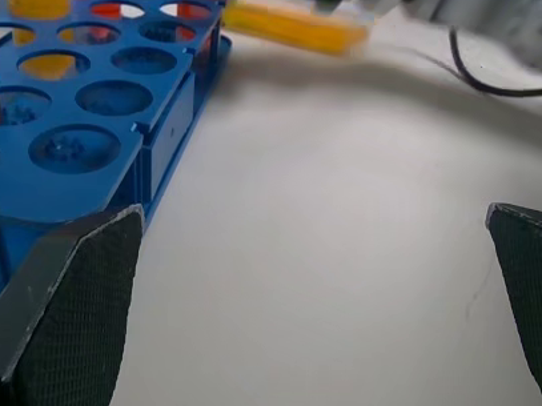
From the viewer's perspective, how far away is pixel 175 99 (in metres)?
0.222

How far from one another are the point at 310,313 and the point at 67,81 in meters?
0.128

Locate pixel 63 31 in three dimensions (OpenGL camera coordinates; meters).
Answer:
(-0.098, 0.081, -0.242)

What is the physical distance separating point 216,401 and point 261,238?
7.4 centimetres

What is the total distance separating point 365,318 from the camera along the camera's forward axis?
192 mm

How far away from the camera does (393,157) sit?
280mm

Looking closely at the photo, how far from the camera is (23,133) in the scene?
17.2 centimetres

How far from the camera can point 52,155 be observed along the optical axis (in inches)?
7.28

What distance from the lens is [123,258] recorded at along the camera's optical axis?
92 millimetres

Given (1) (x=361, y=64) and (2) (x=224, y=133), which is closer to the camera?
(2) (x=224, y=133)

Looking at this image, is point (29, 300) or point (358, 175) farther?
point (358, 175)

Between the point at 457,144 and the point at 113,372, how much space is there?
0.260 meters

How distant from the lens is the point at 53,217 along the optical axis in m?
0.145

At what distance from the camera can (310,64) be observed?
35.7 cm

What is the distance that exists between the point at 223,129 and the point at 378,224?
0.319ft

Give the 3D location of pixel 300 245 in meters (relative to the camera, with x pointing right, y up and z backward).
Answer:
(0.012, -0.017, -0.217)

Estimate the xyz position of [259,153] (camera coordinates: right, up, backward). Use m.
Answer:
(-0.006, 0.025, -0.264)

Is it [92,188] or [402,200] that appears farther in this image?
[402,200]

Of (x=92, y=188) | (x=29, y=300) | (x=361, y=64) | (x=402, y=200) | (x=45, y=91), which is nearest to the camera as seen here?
(x=29, y=300)

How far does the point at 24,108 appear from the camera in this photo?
7.85 inches

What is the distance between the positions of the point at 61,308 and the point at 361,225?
0.582 feet

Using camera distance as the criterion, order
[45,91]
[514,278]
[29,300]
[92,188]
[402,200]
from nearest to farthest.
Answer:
[29,300] → [514,278] → [92,188] → [45,91] → [402,200]

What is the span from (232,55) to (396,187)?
157mm
